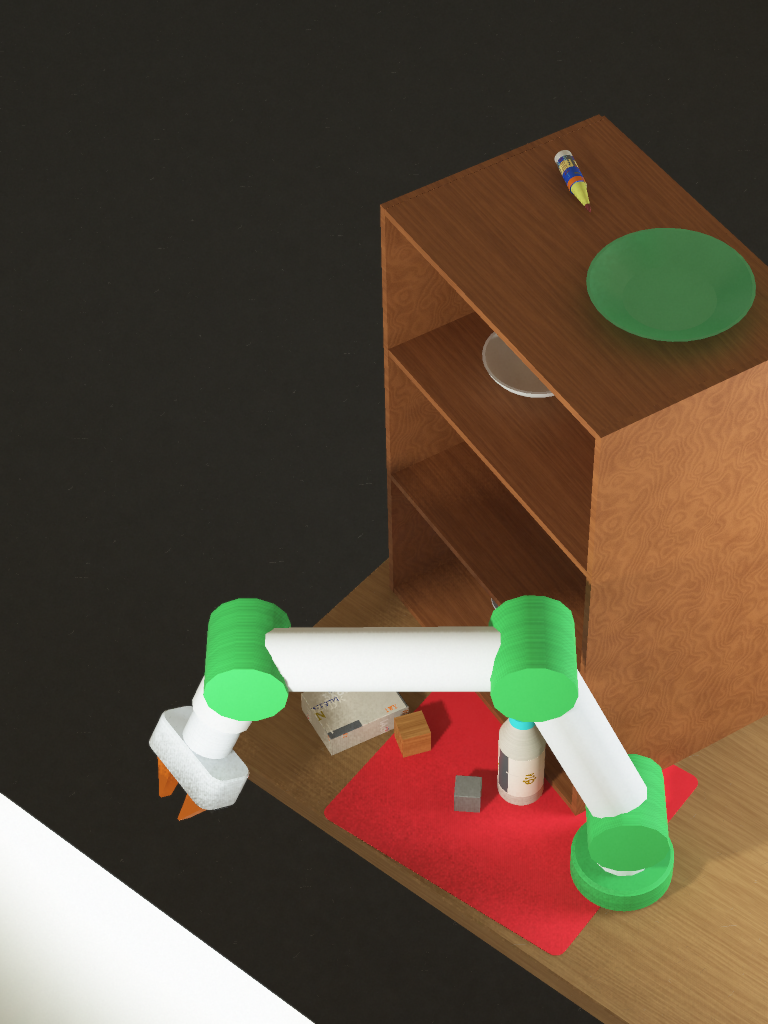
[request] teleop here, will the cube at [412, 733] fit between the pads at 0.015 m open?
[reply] no
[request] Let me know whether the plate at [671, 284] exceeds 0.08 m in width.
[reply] yes
